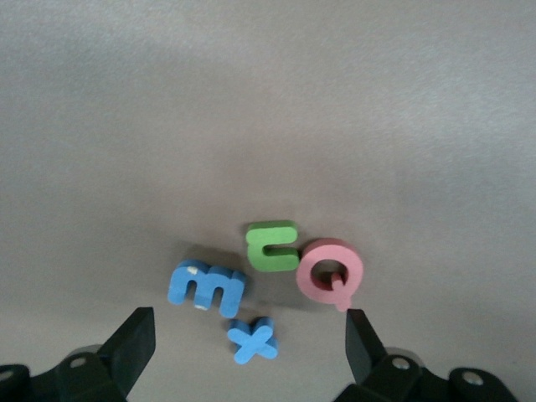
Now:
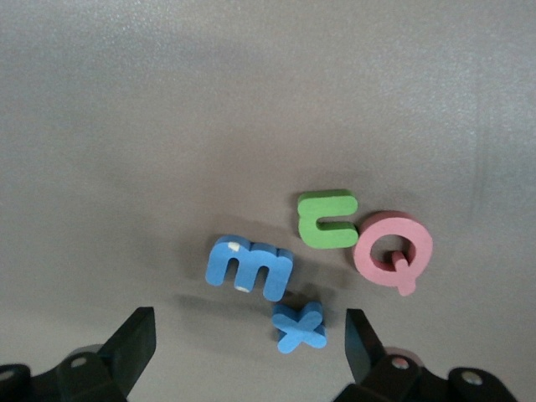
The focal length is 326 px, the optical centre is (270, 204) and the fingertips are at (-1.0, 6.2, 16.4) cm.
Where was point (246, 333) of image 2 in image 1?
[206, 346]
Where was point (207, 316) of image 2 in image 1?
[171, 332]
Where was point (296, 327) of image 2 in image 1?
[249, 340]
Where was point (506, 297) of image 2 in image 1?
[431, 310]
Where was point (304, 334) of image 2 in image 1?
[257, 346]
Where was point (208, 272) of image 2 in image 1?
[169, 293]
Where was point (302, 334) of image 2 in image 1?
[256, 347]
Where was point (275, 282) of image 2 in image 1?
[230, 301]
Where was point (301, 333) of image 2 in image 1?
[254, 346]
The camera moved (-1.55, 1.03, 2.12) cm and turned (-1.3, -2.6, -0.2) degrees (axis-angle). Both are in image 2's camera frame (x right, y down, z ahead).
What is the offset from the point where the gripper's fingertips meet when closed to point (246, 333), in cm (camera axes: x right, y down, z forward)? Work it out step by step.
Same point in image 1: (206, 346)
Lens distortion: small
Without the rotation = (206, 346) rotated by (1.3, 2.6, 0.2) degrees = (221, 336)
Parallax in x = 221 - 246 = -25 px
Pixels from centre = 221 - 270 = -49 px
Depth = (focal length * move right - pixels from centre * move ahead) / parallax = (326 * (-1.55) - (-49) * 2.12) / (-25) = (-505.3 - (-103.88)) / (-25) = -401.42 / (-25) = 16.1 cm
Right of the camera = (x - centre x) * depth / focal length = (246 - 270) * 16.1 / 326 = -1.2 cm
Down from the camera = (y - centre y) * depth / focal length = (333 - 204) * 16.1 / 326 = 6.4 cm
Offset = (right, down, depth) - fingertips = (-1.2, 6.4, 16.1) - (-1.0, 6.2, 16.4) = (-0.2, 0.2, -0.3) cm
If I closed now, would that point be between the fingertips? yes
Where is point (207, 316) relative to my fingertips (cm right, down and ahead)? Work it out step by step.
Same point in image 1: (171, 332)
Lens distortion: small
Without the rotation = (171, 332) rotated by (1.3, 2.6, 0.2) degrees = (187, 322)
Parallax in x = 187 - 207 = -20 px
Pixels from centre = 187 - 270 = -83 px
Depth = (focal length * move right - pixels from centre * move ahead) / parallax = (326 * (-1.55) - (-83) * 2.12) / (-20) = (-505.3 - (-175.96)) / (-20) = -329.34 / (-20) = 16.5 cm
Right of the camera = (x - centre x) * depth / focal length = (207 - 270) * 16.5 / 326 = -3.2 cm
Down from the camera = (y - centre y) * depth / focal length = (316 - 204) * 16.5 / 326 = 5.7 cm
Offset = (right, down, depth) - fingertips = (-3.2, 5.7, 16.5) - (-1.0, 6.2, 16.4) = (-2.2, -0.5, 0.1) cm
If I closed now, would that point be between the fingertips? maybe
